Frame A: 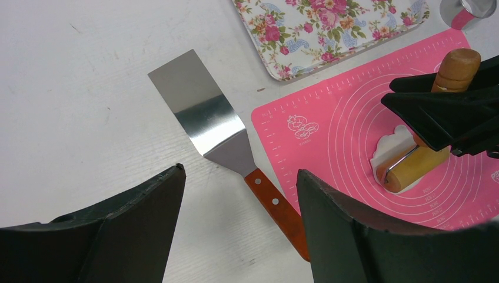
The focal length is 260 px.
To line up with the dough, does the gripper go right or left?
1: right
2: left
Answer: 1
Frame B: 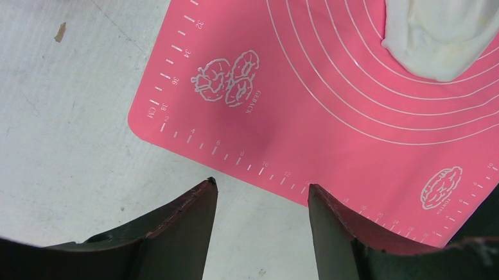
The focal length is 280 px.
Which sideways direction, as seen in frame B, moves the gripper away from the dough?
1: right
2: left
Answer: 2
